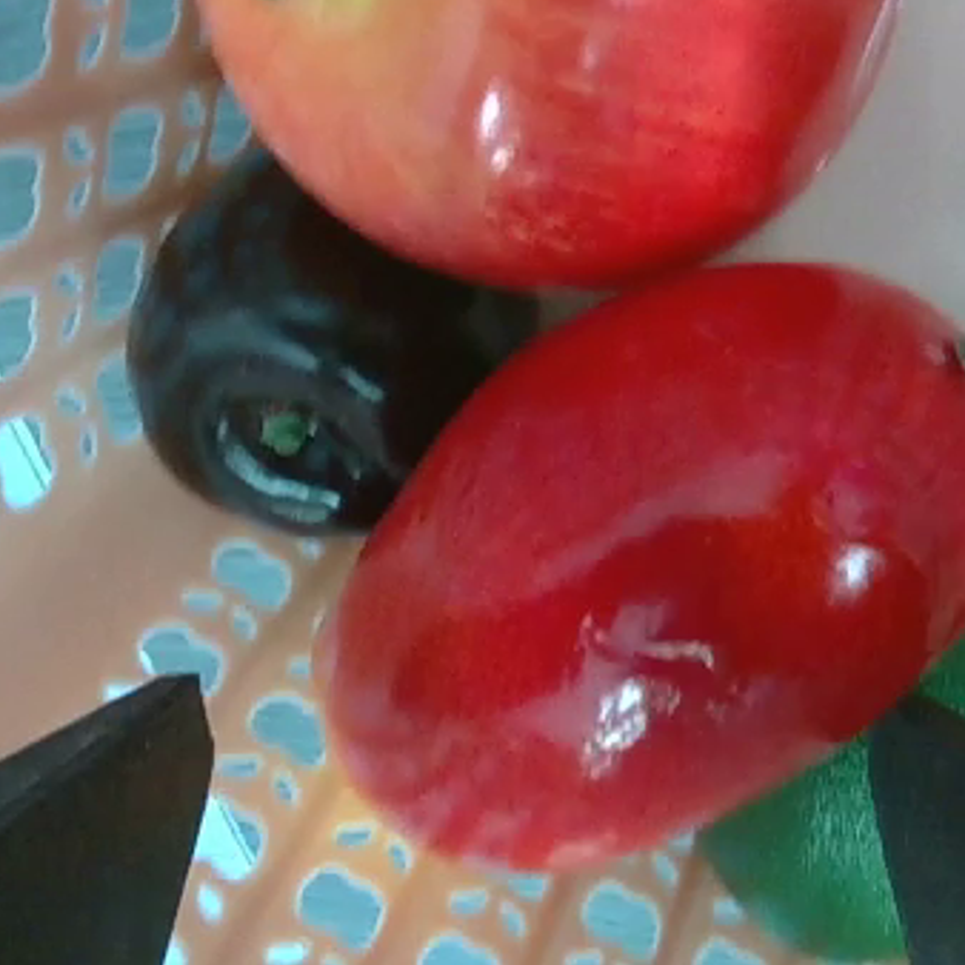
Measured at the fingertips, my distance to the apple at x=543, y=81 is 3 inches.
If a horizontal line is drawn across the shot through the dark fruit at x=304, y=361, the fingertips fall below it.
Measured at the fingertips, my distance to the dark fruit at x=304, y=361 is 2 inches.
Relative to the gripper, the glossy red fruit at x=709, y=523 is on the right.
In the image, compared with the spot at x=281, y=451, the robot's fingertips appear lower.
